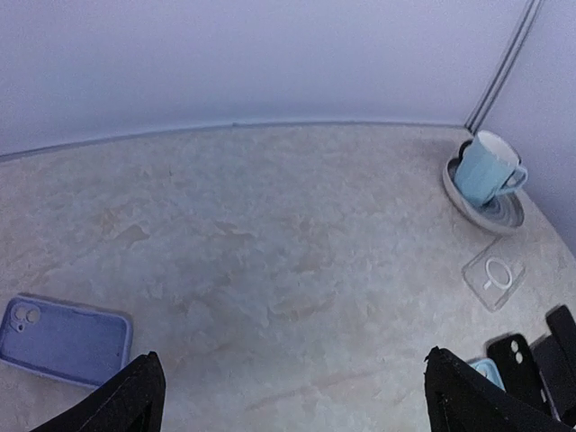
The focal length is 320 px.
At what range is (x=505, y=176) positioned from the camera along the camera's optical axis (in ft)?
1.35

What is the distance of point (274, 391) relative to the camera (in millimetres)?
257

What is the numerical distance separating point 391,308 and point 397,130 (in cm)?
41.0

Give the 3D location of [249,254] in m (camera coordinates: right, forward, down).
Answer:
(-0.044, 0.352, 0.042)

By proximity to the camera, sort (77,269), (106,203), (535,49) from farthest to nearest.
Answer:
(535,49), (106,203), (77,269)

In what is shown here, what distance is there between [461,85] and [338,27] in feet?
1.27

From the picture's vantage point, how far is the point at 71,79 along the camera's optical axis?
365mm

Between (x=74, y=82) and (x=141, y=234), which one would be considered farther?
(x=74, y=82)

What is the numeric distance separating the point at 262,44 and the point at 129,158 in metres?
0.27

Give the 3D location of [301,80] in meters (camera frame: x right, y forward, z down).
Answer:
(0.021, 0.522, -0.238)

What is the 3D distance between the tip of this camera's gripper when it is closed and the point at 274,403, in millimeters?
195

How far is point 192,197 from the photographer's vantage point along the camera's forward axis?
391 mm

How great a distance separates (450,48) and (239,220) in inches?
22.61

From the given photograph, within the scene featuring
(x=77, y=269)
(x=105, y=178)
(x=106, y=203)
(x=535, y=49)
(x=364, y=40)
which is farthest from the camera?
(x=535, y=49)

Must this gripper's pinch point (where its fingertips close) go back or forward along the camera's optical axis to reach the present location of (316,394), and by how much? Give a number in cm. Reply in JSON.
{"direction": "forward", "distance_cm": 16.8}

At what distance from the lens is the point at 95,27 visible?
0.33 meters

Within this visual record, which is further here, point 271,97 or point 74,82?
point 271,97

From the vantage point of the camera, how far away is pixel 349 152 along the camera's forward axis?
1.716 ft

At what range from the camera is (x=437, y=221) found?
1.482 ft

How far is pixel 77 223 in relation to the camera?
32.8cm

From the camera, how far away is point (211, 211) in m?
0.38

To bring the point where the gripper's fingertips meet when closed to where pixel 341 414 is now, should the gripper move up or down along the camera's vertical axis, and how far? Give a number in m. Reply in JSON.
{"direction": "down", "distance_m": 0.132}

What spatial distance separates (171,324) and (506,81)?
901 millimetres

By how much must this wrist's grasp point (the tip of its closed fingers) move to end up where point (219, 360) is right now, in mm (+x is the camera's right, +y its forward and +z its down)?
(-65, 173, 81)

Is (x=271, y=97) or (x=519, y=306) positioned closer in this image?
(x=519, y=306)

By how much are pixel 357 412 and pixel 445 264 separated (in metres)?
0.24

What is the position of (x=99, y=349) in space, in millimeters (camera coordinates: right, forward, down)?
(-177, 242, 124)
